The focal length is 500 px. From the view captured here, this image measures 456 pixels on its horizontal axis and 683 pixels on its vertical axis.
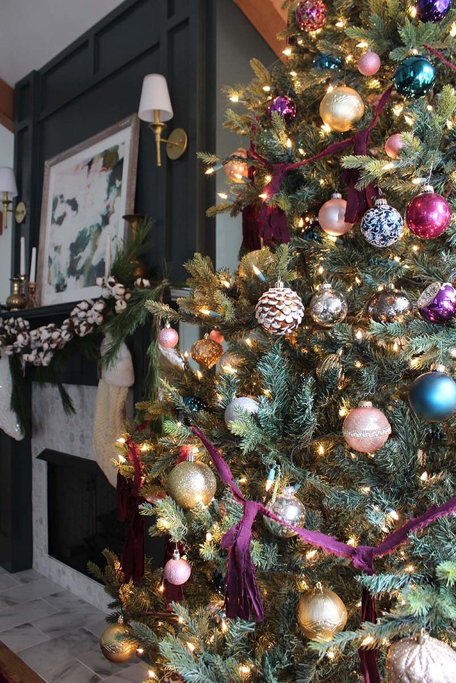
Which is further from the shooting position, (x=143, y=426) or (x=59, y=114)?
(x=59, y=114)

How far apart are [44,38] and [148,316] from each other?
1.90m

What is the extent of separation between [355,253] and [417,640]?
699mm

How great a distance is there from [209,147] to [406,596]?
1.86 metres

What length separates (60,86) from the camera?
282cm

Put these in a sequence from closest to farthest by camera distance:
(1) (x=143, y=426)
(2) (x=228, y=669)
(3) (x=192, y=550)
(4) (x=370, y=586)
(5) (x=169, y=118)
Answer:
(4) (x=370, y=586)
(2) (x=228, y=669)
(3) (x=192, y=550)
(1) (x=143, y=426)
(5) (x=169, y=118)

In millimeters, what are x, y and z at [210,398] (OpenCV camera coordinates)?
(-41, 132, 1162)

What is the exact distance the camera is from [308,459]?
42.3 inches

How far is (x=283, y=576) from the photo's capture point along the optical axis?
3.23ft

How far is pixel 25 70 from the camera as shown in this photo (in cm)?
304

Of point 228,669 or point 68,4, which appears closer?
point 228,669

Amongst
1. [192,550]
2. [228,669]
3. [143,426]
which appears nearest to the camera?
[228,669]

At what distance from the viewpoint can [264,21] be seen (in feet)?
7.33

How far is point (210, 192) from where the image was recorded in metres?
2.04

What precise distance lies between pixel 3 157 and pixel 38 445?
6.41ft

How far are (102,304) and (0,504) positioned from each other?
65.5 inches

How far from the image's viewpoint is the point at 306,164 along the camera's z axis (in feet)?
3.68

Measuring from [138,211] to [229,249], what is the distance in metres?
0.51

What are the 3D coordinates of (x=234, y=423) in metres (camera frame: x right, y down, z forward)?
(0.01, 0.14, 0.87)

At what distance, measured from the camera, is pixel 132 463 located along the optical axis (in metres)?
1.23

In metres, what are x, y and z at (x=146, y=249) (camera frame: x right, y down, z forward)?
(-0.34, -0.38, 2.07)

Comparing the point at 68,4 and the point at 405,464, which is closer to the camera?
the point at 405,464

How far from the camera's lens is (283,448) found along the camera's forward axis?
38.6 inches
